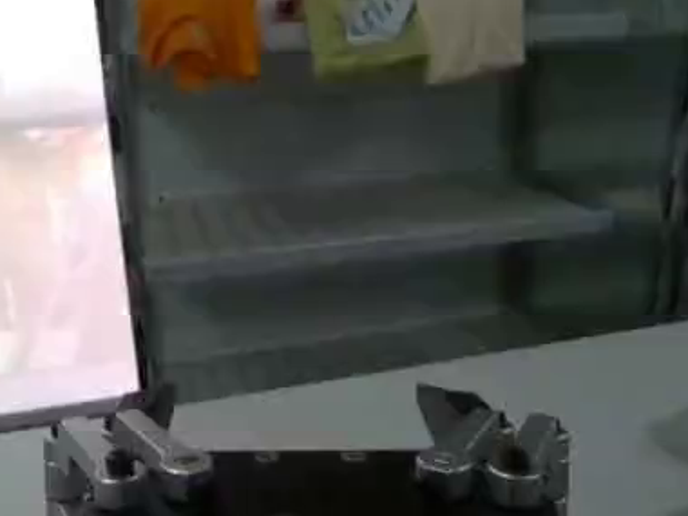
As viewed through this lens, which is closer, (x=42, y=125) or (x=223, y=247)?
(x=223, y=247)

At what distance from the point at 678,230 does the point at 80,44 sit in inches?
51.71

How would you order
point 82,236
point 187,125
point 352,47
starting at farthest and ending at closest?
point 82,236 → point 187,125 → point 352,47

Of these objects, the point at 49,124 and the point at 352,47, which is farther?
the point at 49,124

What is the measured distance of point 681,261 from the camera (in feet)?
3.890

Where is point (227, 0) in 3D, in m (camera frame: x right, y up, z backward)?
(-0.177, 0.389, -0.881)

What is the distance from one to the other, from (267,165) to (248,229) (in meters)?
0.281

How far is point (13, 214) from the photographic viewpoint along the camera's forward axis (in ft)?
4.621

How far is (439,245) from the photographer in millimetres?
1117

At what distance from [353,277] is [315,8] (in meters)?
0.708

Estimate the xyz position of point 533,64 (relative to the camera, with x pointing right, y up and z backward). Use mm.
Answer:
(430, 449, -1443)

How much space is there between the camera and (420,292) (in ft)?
5.120

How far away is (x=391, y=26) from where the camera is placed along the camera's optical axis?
974mm

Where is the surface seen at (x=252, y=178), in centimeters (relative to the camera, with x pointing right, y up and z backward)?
(-21.3, 18.3, -136.0)

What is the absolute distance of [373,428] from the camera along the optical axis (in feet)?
1.455

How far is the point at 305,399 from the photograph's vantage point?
476mm

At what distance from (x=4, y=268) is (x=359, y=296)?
915 mm

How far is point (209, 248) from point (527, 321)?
0.907 metres

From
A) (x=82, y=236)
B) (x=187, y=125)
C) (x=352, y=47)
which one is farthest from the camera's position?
(x=82, y=236)

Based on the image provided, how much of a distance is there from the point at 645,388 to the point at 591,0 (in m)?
1.072

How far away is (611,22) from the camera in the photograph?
1142 millimetres

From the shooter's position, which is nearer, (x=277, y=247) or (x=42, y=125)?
(x=277, y=247)

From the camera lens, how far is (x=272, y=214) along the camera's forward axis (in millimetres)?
1214
